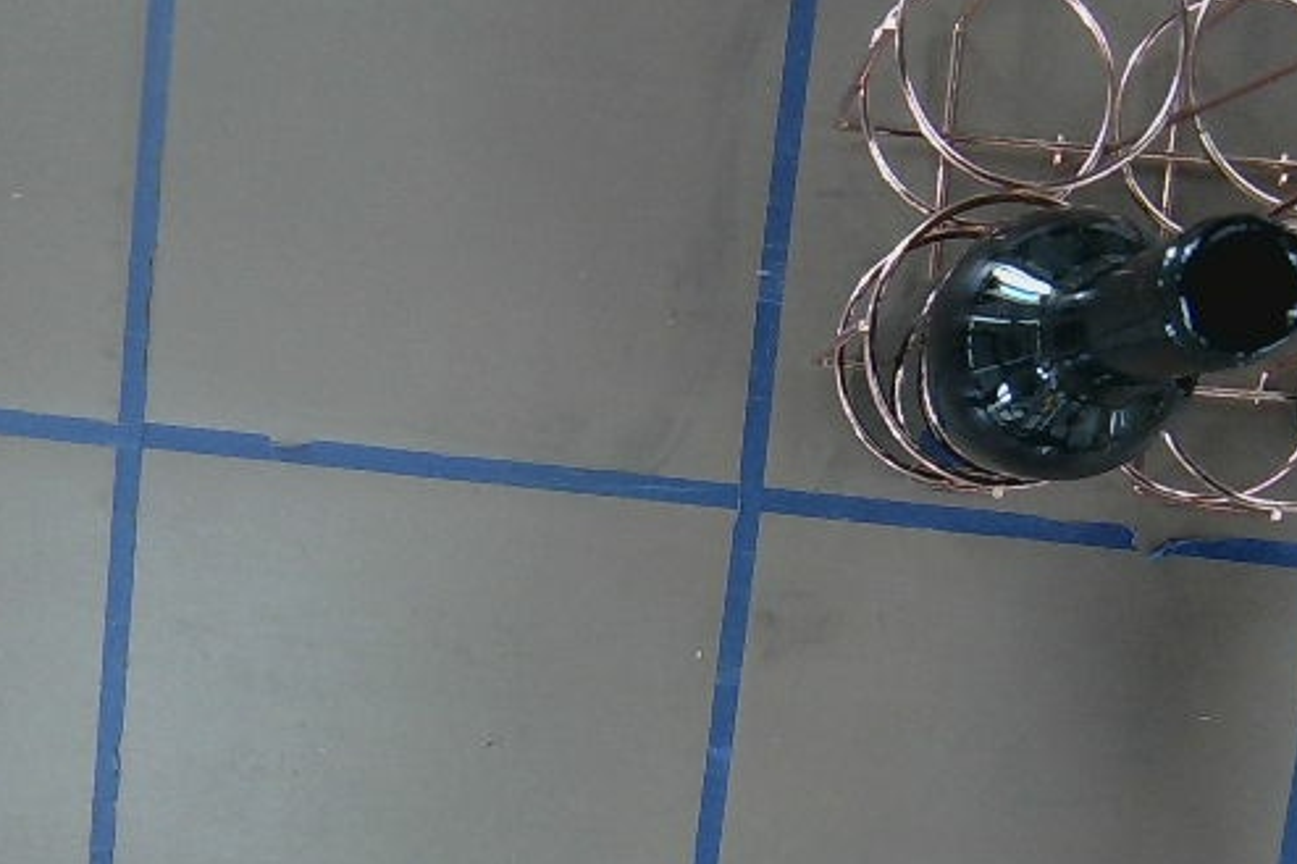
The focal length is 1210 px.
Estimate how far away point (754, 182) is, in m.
0.469
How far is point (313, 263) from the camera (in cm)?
47.0
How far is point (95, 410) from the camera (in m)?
0.476
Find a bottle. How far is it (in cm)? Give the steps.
Position in the image: (1075, 329)
Opposite edges: (1119, 219), (1119, 463)
Apparent size = 463 - 219 = 244 px
Physical size ~ 6.2 cm
Distance from the camera = focal length * physical size / apparent size = 1210 * 6.2 / 244 = 30.7 cm
